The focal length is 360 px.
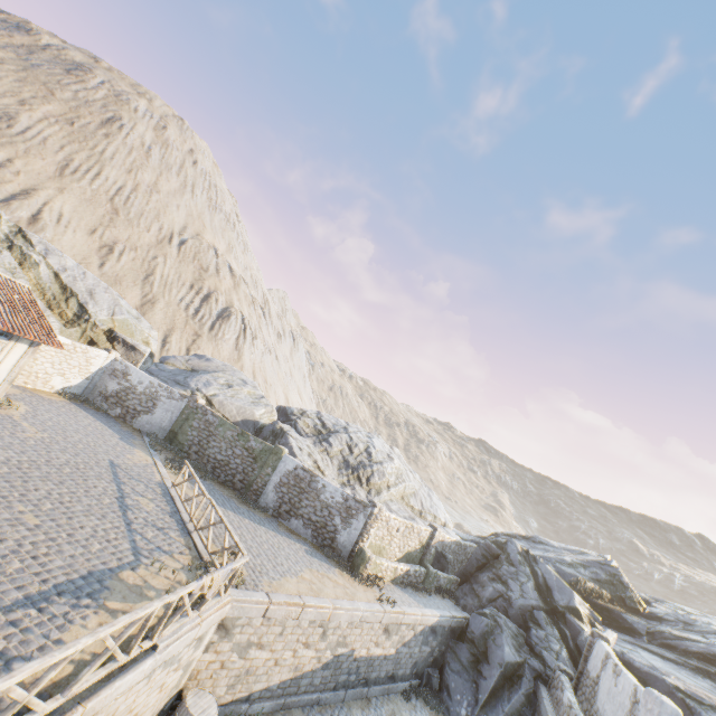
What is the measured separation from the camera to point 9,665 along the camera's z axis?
5.61 m

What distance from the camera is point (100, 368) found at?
21312 mm

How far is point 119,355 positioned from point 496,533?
1348 inches

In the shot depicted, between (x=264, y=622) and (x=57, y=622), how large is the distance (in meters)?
5.92

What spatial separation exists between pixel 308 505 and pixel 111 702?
41.6 feet

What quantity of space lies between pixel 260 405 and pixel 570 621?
21763 millimetres

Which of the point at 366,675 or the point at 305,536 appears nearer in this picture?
the point at 366,675

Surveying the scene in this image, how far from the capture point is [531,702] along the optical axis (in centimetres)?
1585

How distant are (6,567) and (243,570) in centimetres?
646

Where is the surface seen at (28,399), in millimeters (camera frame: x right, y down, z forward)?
(-15257, 1943, 16578)

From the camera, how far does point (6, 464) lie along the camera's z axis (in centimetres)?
1071

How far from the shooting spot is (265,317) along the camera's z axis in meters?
70.4

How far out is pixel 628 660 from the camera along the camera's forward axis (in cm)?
1802

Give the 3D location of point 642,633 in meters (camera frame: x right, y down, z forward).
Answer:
(16.90, 16.37, 21.25)

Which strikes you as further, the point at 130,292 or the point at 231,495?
the point at 130,292

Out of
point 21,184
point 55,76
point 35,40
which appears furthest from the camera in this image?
point 35,40

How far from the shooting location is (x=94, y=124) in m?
53.6

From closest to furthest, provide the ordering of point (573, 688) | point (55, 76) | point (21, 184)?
1. point (573, 688)
2. point (21, 184)
3. point (55, 76)

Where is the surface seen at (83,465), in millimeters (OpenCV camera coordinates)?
(-10123, 3979, 13195)

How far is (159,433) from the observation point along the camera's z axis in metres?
21.2

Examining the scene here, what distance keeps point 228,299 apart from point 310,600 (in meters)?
51.9

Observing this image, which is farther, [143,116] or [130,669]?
[143,116]

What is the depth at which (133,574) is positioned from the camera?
9.05 meters
